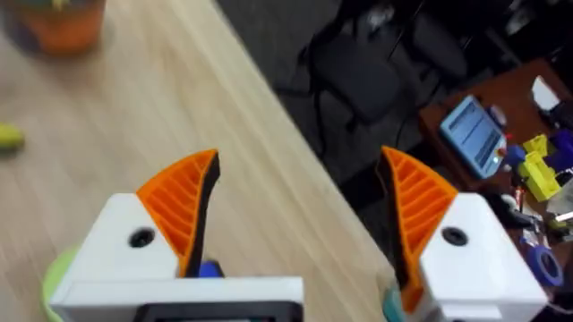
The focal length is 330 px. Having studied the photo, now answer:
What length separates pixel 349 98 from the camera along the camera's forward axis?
1278 mm

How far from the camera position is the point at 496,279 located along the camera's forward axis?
10.6 centimetres

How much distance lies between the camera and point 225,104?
22.48 inches

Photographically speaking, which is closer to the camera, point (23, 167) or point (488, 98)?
point (23, 167)

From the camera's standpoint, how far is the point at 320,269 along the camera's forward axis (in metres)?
0.527

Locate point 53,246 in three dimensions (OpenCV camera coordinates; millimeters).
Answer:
(-269, 103, 372)

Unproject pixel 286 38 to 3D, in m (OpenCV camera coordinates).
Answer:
(-0.022, -0.754, 2.099)

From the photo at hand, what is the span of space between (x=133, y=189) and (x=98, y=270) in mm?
364

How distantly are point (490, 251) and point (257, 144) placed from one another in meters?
0.476

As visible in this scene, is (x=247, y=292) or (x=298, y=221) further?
(x=298, y=221)

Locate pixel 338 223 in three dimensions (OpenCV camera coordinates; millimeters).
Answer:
(87, 120, 587)

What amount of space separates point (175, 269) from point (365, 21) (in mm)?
2350

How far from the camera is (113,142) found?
452 millimetres

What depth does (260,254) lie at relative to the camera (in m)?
0.489

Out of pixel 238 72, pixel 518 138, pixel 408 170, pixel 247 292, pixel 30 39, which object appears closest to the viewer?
pixel 247 292

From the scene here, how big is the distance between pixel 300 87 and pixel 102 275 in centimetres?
192.2

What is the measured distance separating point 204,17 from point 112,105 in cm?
27.0

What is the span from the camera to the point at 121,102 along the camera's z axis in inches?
18.92

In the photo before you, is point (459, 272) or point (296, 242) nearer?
point (459, 272)

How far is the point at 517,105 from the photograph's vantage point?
1217mm

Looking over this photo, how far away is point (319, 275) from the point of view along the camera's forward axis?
0.521m

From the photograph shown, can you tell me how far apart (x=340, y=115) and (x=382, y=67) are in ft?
1.889

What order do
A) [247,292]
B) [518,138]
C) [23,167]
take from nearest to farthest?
[247,292]
[23,167]
[518,138]
